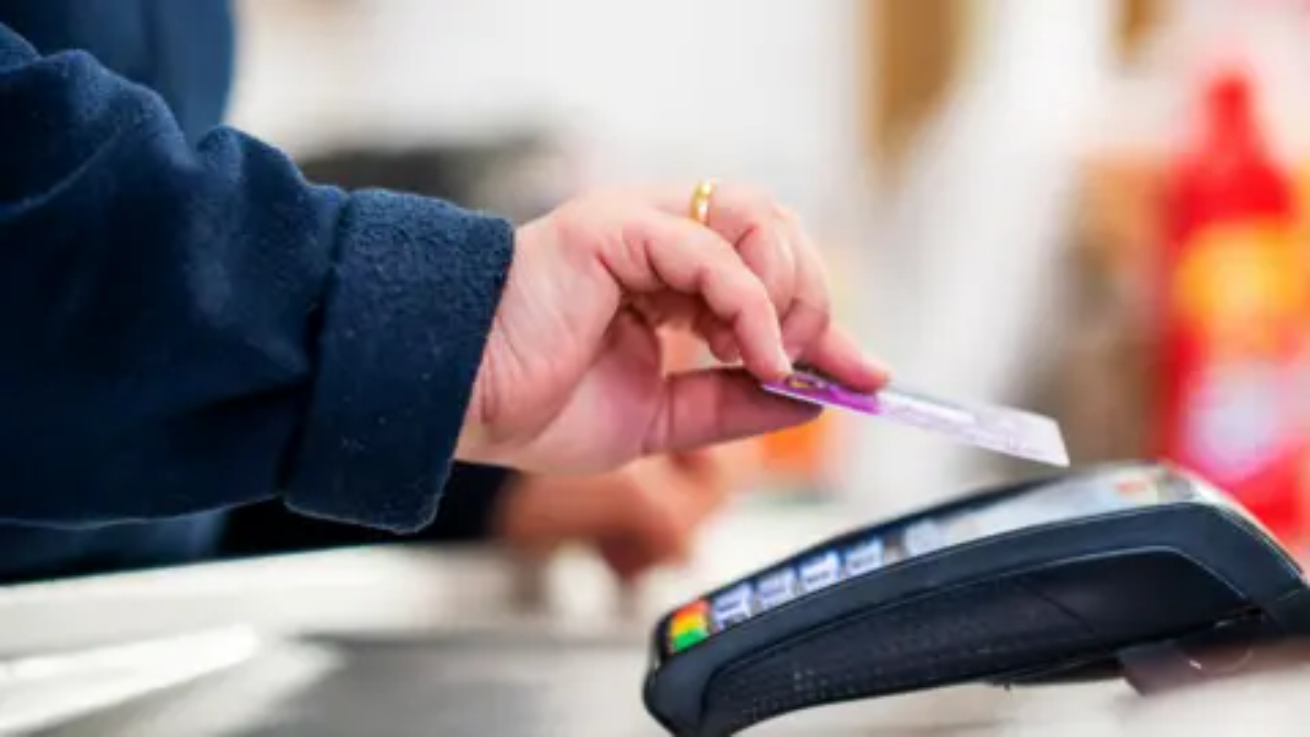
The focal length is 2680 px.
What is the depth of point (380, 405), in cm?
62.5
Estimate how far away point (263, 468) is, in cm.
62.8
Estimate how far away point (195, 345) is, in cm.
60.7
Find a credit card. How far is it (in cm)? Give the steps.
Pixel: (940, 416)
Opposite edges: (768, 383), (1065, 449)
Size in the image = sqrt((1065 - 768)**2 + (449 - 383)**2) = 304 px
Real size ~ 7.8 cm
Distance = focal length * real size / size in the image = 2680 * 7.8 / 304 = 68.8 cm
